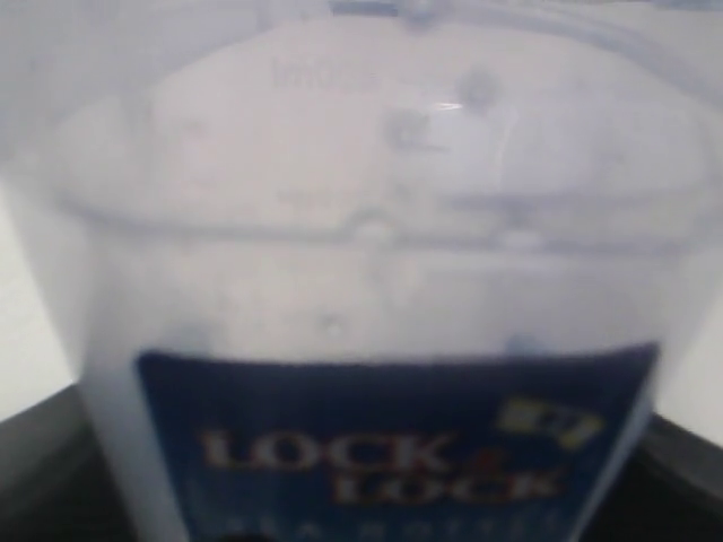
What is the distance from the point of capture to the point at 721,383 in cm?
18.9

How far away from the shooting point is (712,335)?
20.9 cm

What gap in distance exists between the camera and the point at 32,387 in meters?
0.200

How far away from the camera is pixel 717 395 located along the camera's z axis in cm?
18.5

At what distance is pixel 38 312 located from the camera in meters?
0.236

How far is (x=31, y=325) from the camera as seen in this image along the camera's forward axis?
0.229 meters
